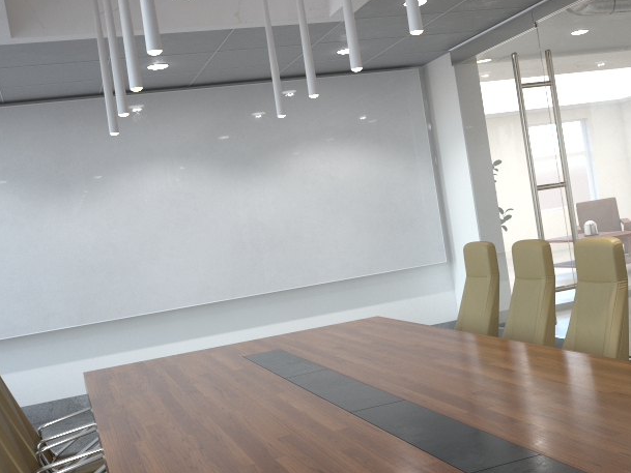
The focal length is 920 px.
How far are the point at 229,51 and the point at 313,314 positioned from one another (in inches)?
143

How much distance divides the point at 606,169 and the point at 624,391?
4825 millimetres

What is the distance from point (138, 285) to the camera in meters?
10.5

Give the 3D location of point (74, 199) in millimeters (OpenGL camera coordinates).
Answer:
(-2634, 414, -10342)

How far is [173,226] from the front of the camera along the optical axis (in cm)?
1062

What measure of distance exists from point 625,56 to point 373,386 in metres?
4.40

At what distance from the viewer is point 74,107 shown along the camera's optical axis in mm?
10361

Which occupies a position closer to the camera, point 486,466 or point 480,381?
point 486,466

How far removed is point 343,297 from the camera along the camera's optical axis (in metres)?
11.4

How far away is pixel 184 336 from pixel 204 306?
1.34 ft

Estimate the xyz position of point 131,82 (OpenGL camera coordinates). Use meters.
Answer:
(-1.04, 0.87, -5.28)

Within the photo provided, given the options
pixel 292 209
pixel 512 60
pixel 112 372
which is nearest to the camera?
pixel 112 372

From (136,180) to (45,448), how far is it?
540cm

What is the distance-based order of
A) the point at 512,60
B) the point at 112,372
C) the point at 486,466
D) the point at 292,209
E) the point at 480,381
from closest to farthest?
the point at 486,466 → the point at 480,381 → the point at 112,372 → the point at 512,60 → the point at 292,209

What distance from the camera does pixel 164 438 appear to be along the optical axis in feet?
13.6

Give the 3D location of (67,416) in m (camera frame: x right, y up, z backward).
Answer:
(-1.63, -1.19, -6.28)

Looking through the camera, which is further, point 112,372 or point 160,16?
point 160,16

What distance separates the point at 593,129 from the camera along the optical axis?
8.13 metres

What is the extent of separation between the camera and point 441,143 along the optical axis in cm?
1146

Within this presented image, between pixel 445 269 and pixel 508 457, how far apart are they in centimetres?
884

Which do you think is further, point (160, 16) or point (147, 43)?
point (160, 16)

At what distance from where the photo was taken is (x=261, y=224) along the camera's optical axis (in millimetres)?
10887

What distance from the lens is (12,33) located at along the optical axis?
7.34 m
